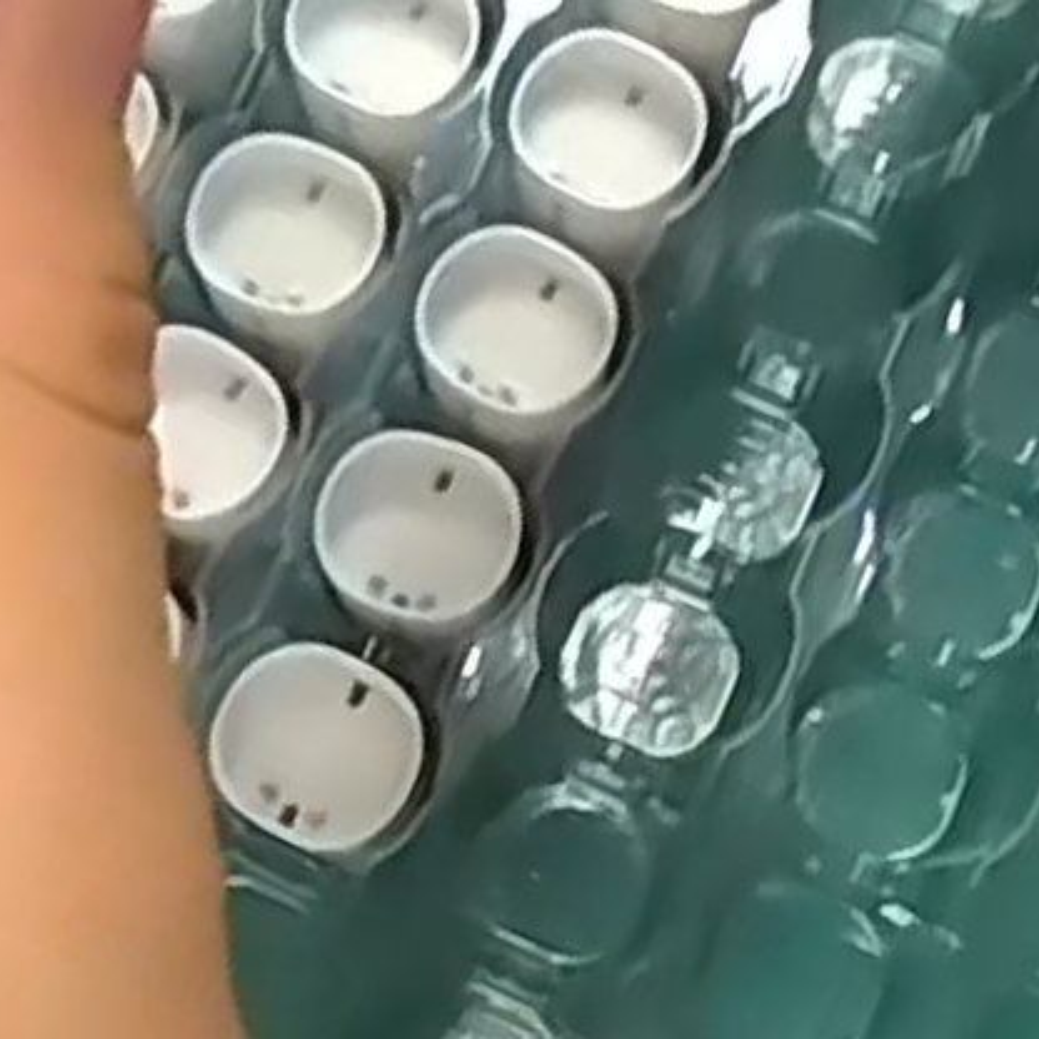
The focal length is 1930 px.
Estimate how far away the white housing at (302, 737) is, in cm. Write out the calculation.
Edges: (206, 749), (424, 749)
Real size ≈ 3.3 cm
Size in the image = 424 − 206 = 218 px
Depth = focal length × real size / size in the image = 1930 × 3.3 / 218 = 29.2 cm
